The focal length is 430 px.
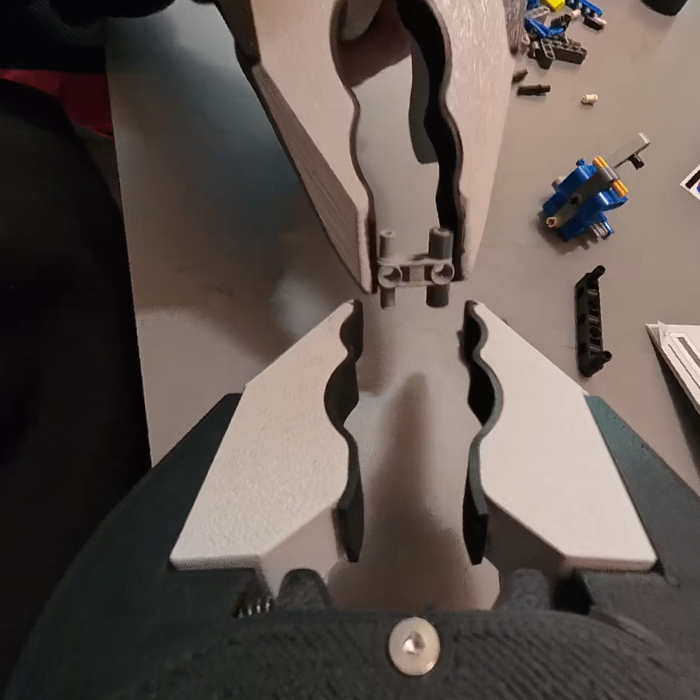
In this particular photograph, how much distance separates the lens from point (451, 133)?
118 millimetres

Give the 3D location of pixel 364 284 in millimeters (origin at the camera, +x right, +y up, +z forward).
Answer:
(6, 20, 129)

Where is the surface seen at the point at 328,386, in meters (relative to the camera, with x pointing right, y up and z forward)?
(-0.003, -0.008, 0.097)

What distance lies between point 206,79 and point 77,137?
0.068 meters

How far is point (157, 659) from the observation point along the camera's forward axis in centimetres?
5.6

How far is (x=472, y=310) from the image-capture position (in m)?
0.120

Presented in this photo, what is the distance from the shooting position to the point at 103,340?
0.172 m

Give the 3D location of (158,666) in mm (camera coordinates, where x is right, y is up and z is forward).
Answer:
(-20, -35, 52)

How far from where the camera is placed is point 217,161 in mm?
212

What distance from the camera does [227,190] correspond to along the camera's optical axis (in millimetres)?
206

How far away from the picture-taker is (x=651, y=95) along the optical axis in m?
0.296

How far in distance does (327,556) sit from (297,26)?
0.123 meters

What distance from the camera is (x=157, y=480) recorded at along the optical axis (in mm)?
80

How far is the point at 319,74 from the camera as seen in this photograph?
0.114m
